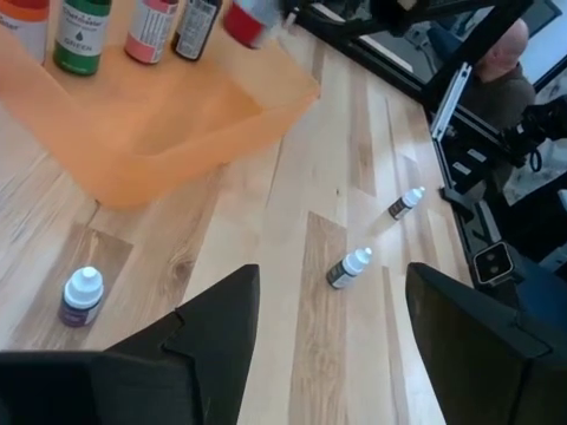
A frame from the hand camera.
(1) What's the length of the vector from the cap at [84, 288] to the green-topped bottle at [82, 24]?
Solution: Just about 22.1 centimetres.
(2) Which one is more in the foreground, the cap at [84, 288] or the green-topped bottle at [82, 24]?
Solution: The cap is in front.
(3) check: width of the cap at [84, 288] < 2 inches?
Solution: Yes.
